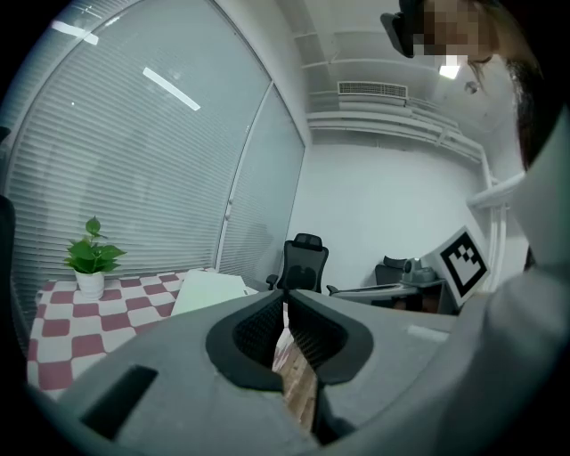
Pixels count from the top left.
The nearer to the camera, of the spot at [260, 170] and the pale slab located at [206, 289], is the pale slab located at [206, 289].
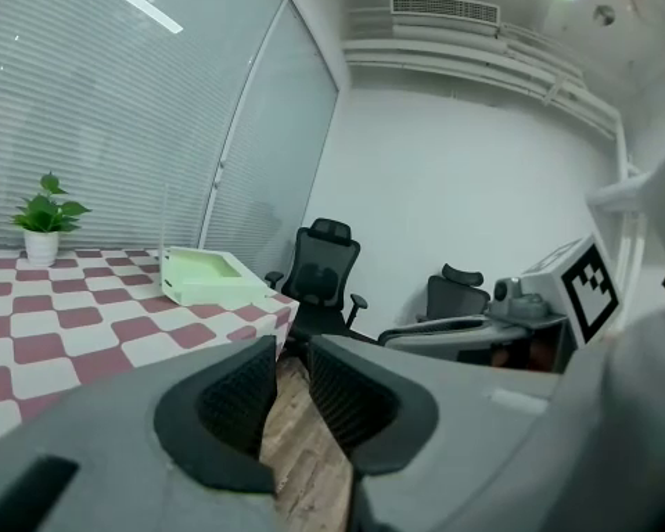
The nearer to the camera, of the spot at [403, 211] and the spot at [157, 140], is the spot at [157, 140].
